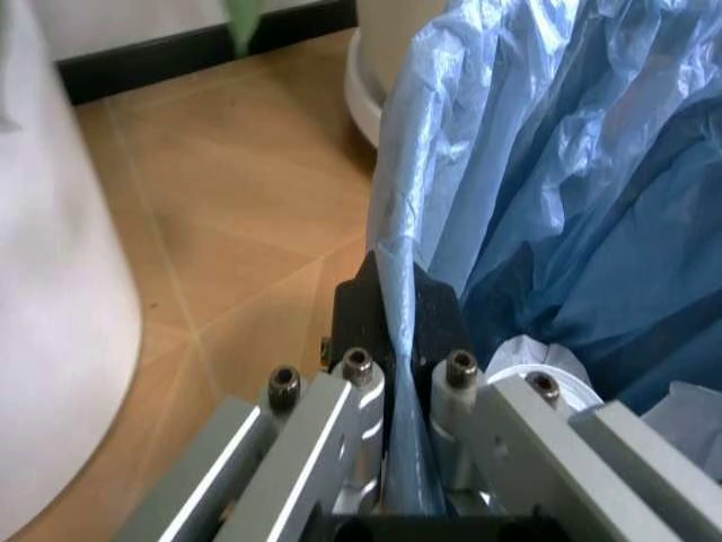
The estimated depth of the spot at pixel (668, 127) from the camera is 0.165 meters.
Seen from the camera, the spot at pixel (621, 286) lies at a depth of 0.205 meters.
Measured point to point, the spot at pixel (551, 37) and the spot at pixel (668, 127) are 0.074 meters apart.
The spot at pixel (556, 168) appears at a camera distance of 0.179 meters.
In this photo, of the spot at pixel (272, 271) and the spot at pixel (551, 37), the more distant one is the spot at pixel (272, 271).
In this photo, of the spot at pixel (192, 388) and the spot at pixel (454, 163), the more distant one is the spot at pixel (192, 388).
